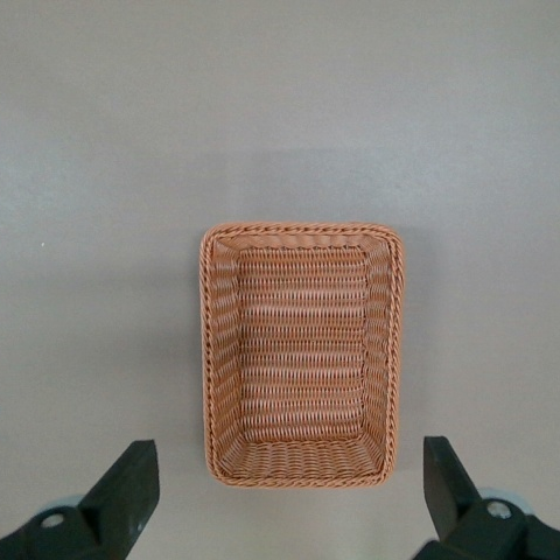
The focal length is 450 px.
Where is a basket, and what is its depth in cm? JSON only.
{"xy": [301, 298], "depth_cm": 60.2}
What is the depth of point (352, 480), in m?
0.57
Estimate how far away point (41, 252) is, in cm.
59.6
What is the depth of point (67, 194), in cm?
58.4
